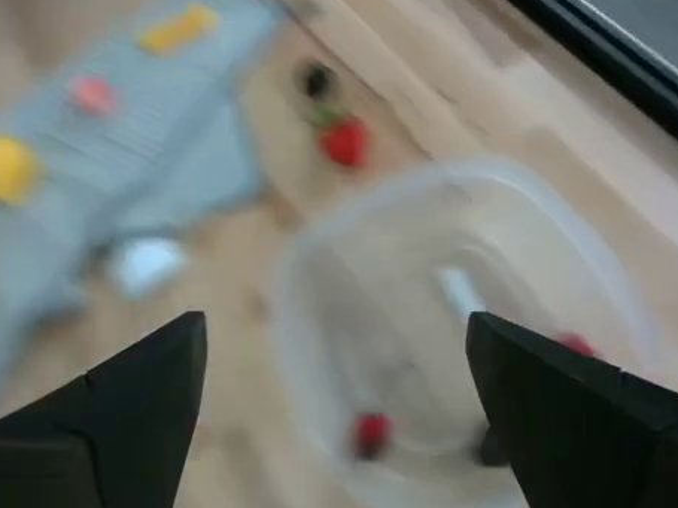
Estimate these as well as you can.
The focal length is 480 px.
> How much greater is the camera distance to point (519, 26) than to point (668, 234)?
(A) 5 inches (B) 3 inches (C) 2 inches (D) 4 inches
B
> Which is more close to camera, point (674, 209) or point (394, 455)?
(A) point (674, 209) (B) point (394, 455)
B
> Find the distance between point (139, 116) and point (674, 209).
(A) 10 inches (B) 15 inches
B
